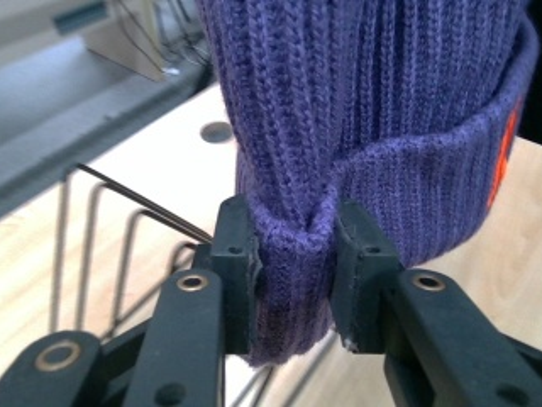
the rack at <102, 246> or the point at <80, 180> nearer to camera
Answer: The rack at <102, 246>
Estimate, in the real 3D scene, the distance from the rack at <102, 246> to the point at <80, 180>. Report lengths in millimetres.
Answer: ~112 millimetres
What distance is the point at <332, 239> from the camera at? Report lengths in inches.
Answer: ~3.4 inches
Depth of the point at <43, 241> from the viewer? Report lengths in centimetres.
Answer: ~37.7 centimetres
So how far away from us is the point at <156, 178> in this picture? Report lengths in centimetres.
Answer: ~44.5 centimetres
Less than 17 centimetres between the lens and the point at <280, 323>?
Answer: Yes
